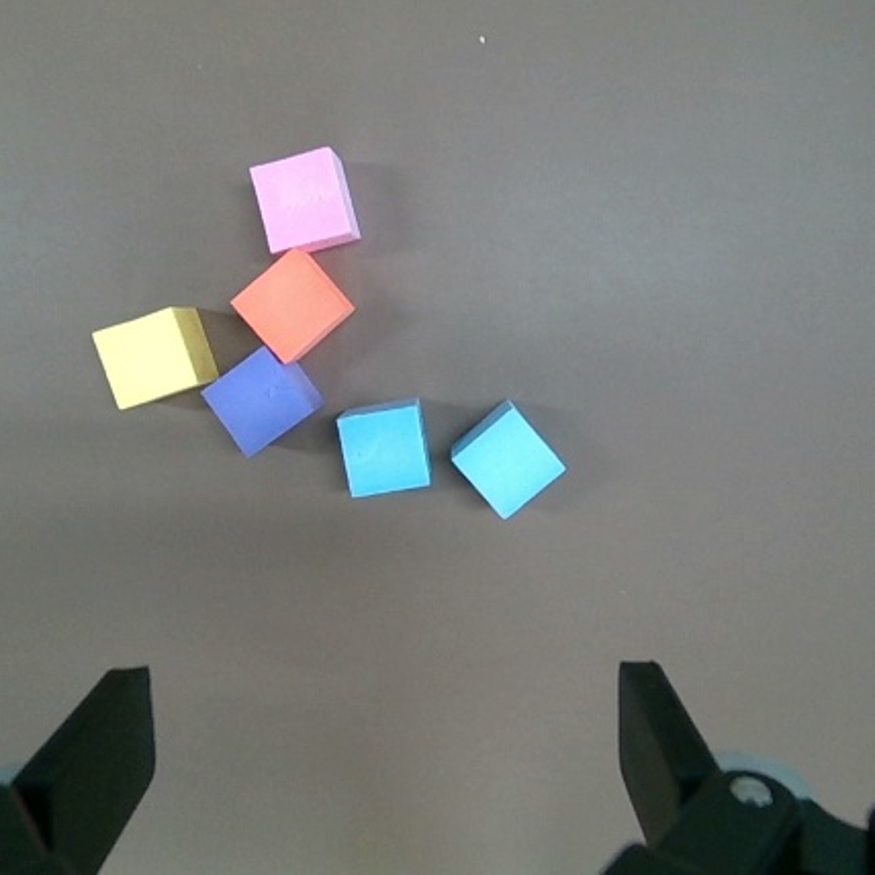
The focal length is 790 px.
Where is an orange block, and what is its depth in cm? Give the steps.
Pixel: (291, 305)
Endpoints: (260, 334), (326, 276)
Size in the image = sqrt((326 - 260)**2 + (334 - 276)**2) = 88 px
True size ~ 6.4 cm
Distance = focal length * true size / size in the image = 790 * 6.4 / 88 = 57.5 cm
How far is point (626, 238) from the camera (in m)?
0.614
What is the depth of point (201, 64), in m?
0.609
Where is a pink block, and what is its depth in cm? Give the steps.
Pixel: (303, 197)
Endpoints: (293, 155), (317, 248)
Size in the image = sqrt((317 - 293)**2 + (248 - 155)**2) = 96 px
True size ~ 6.7 cm
Distance = focal length * true size / size in the image = 790 * 6.7 / 96 = 55.1 cm
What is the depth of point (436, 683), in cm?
65.8
